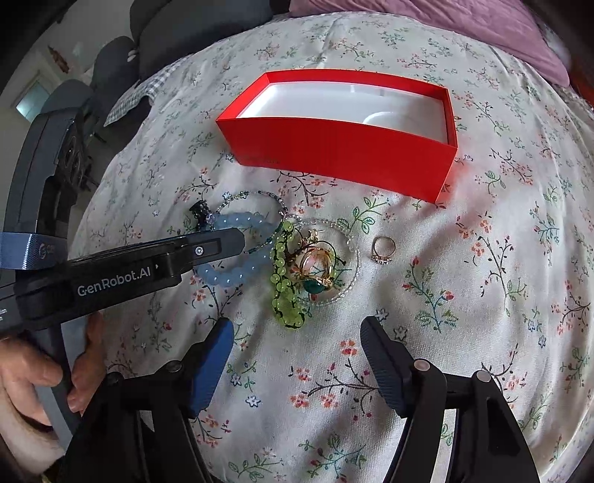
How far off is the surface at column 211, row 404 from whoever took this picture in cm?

13.0cm.

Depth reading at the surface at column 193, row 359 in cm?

7.6cm.

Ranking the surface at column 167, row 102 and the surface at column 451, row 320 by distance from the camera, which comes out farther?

The surface at column 167, row 102.

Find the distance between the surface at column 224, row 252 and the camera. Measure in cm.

13.7cm.

